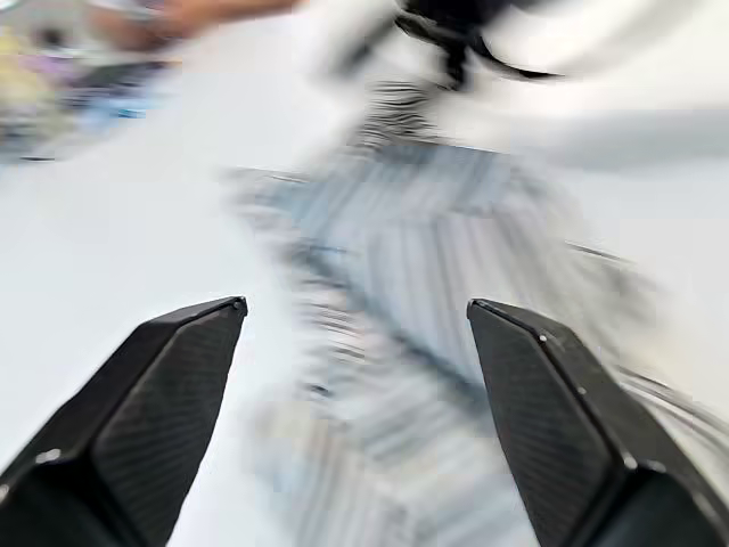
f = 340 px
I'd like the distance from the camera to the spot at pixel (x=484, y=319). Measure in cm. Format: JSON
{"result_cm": 9.0}

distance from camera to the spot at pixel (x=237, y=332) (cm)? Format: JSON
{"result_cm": 9.6}

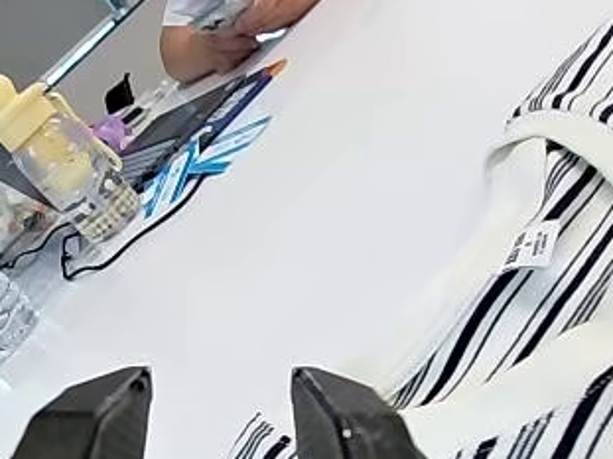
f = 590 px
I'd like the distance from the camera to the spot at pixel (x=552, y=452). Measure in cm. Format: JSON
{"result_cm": 14.2}

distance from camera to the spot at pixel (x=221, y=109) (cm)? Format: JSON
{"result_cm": 76.5}

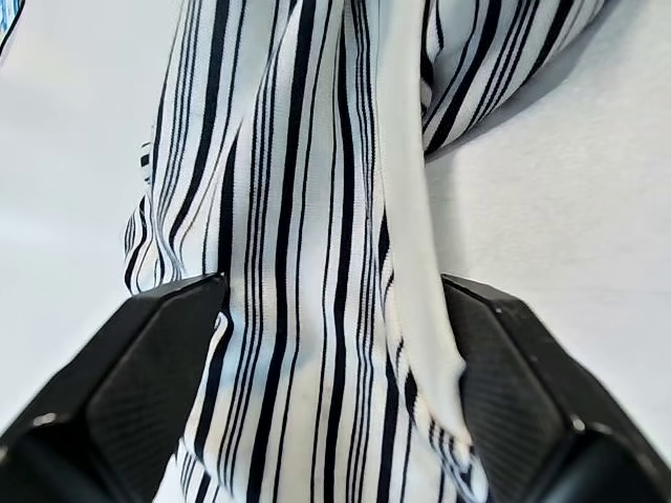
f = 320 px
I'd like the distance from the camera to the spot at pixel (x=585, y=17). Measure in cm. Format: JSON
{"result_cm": 9.1}

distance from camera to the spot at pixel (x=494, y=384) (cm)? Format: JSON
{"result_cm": 6.4}

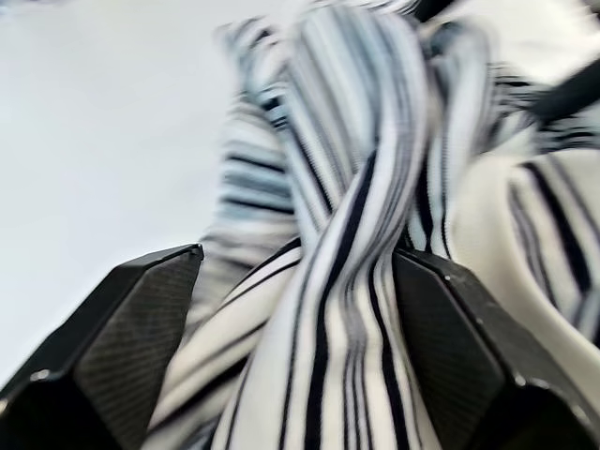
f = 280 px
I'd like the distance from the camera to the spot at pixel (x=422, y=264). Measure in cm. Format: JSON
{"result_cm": 7.5}

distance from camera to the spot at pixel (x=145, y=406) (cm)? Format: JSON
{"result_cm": 6.5}

